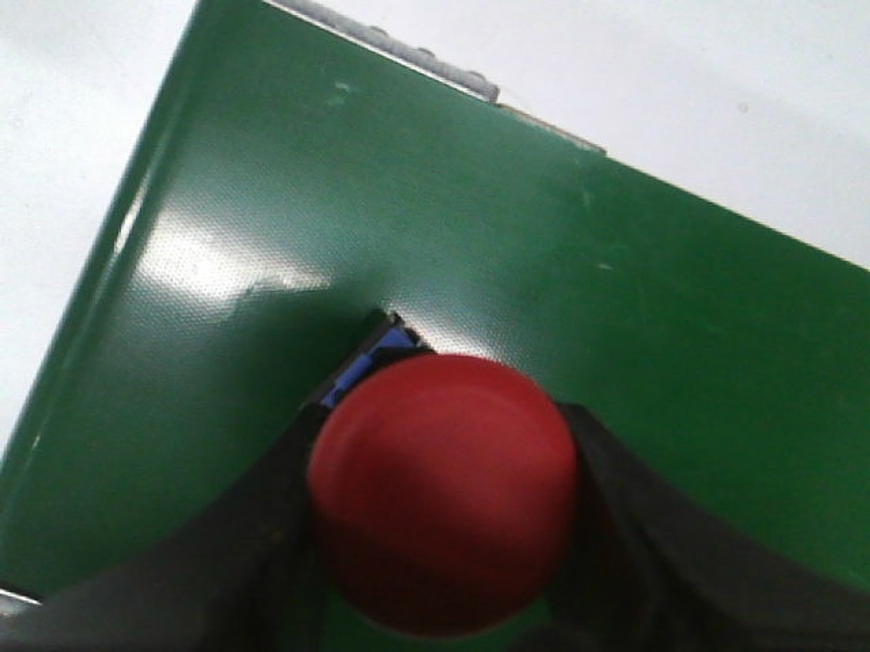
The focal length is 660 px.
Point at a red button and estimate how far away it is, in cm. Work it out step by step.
Pixel: (442, 472)
Edge pixels: (311, 495), (574, 495)
Span in pixels = 574 - 311 = 263 px
True span ≈ 3.9 cm
Depth = focal length × true span / span in pixels = 660 × 3.9 / 263 = 9.8 cm
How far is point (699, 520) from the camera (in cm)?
8.1
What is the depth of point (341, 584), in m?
0.10
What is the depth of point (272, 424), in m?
0.16
